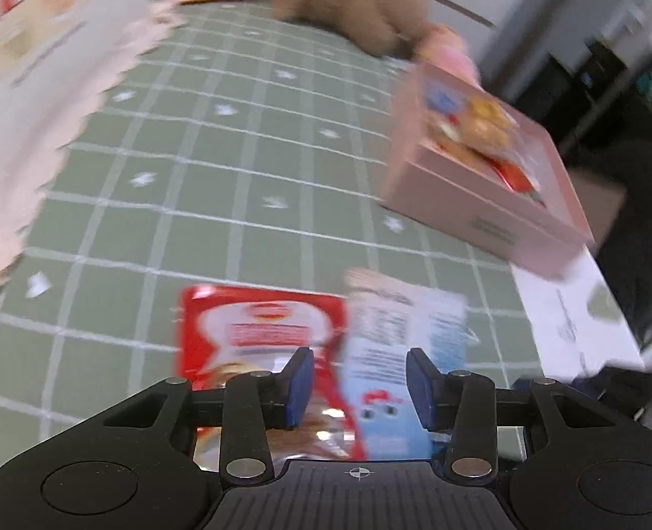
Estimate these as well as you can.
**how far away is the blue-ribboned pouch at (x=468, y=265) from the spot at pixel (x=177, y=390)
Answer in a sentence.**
I'd need a view that shows the blue-ribboned pouch, and this one doesn't.

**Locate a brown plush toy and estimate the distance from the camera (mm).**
(x=357, y=3), 445 mm

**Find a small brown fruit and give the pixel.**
This image doesn't seem to have a small brown fruit in it.

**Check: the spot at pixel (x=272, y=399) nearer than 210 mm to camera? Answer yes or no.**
yes

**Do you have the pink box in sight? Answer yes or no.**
yes

